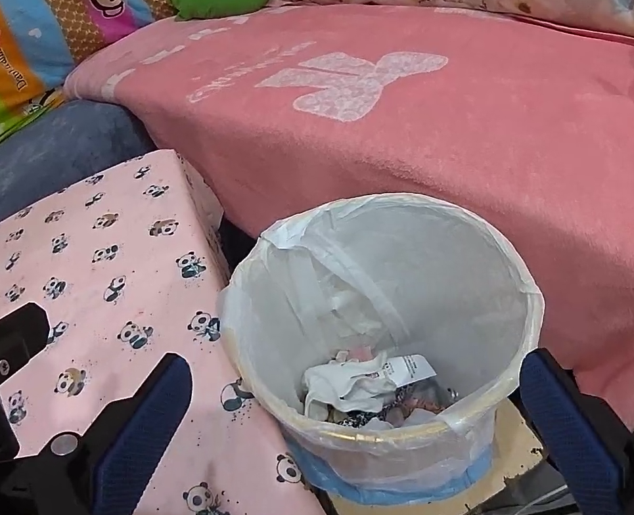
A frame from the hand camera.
### Find the difference in distance from the camera, the surface at column 52, row 29 versus the surface at column 531, row 90. I need it in centimeters. Return JSON.
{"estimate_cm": 34.6}

### Find out if the surface at column 385, row 185 is farther than 20cm from the camera
Return JSON.
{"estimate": true}

### Tell me the distance from the viewpoint to the surface at column 27, row 320. I need it in centimeters. Return JSON.
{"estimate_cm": 11.9}

### Which is nearest the camera out of the surface at column 533, row 182 and the surface at column 472, row 511? Return JSON.
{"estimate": "surface at column 533, row 182"}

